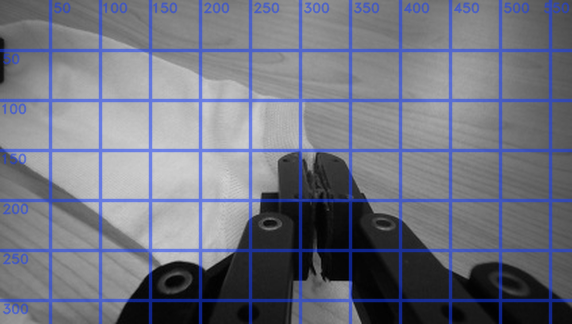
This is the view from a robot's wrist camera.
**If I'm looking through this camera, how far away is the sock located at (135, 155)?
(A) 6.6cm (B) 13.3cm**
(B)

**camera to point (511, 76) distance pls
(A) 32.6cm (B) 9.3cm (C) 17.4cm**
(C)

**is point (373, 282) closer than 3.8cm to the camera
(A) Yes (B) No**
(B)

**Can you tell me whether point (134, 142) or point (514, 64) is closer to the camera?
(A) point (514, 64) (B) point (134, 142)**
(B)

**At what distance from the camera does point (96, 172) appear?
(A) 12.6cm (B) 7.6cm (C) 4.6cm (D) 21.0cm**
(A)

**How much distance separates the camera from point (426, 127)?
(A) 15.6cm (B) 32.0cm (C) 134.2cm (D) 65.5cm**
(A)

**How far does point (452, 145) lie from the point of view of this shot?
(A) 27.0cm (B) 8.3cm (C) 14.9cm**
(C)

